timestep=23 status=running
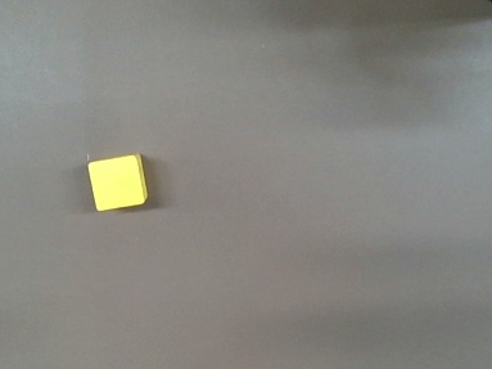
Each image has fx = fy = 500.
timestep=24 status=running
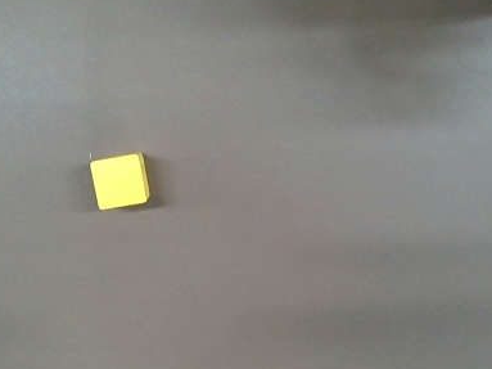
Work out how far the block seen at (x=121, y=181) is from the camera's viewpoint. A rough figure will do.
49 centimeters
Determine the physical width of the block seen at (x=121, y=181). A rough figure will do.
5 centimeters
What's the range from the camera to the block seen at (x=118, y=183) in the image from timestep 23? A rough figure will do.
49 centimeters
